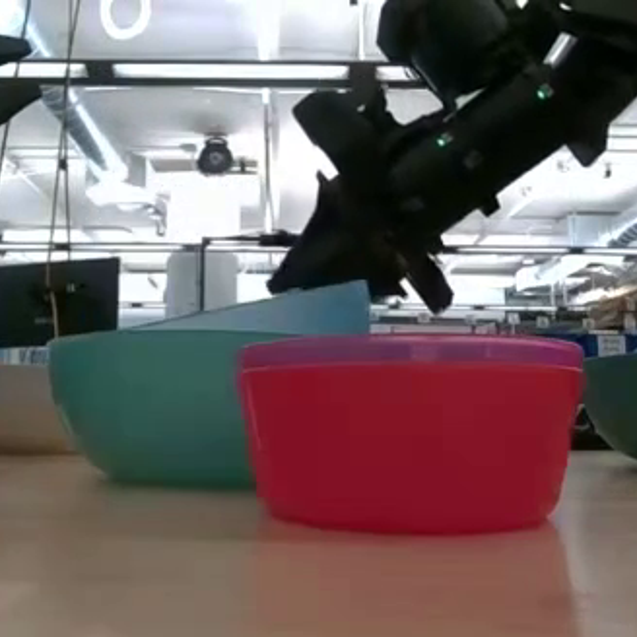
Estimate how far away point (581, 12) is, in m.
0.351
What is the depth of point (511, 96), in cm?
36.5
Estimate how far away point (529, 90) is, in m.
0.364
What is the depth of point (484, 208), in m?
0.393
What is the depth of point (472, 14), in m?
0.370
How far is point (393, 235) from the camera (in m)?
0.415
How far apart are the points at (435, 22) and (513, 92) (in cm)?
6.3
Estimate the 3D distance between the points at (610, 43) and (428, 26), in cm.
10.2
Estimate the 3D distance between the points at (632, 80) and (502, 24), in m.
0.081
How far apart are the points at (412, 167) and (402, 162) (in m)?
0.009
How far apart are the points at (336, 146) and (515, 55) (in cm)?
14.3
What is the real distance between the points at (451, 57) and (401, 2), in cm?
4.7
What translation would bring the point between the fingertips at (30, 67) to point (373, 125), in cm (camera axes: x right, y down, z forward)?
23.7, 6.0, -5.3
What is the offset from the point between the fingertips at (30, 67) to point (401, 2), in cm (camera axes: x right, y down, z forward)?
25.1, -0.8, -6.8
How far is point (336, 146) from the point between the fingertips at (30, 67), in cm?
26.3
